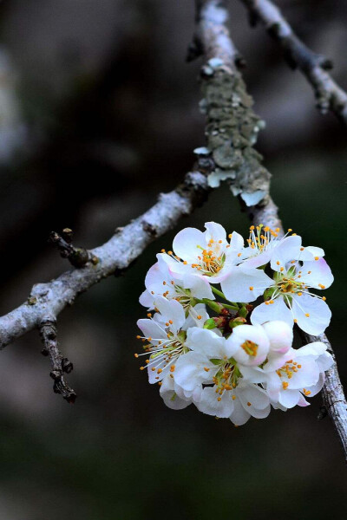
### Do you know how wide the pink-tinged petal near x=245, y=284 is? [centimeters]
Approximately 0.9 centimetres

### Quick check: width of the cluster of white blossoms near x=234, y=326? [centimeters]
Approximately 5.0 centimetres

### The plum blossom near x=219, y=262 — real length? [centimeters]
Approximately 2.8 centimetres

### Q: distance between the white flower near x=223, y=377 and the cluster of white blossoms near x=234, y=326? [centimeters]
Approximately 1.3 centimetres

### length the pink-tinged petal near x=245, y=284 please
[centimeters]
Approximately 1.3 centimetres

### Estimate how far from the lens the white flower near x=223, y=377 is. [centimeters]
Approximately 19.5 centimetres

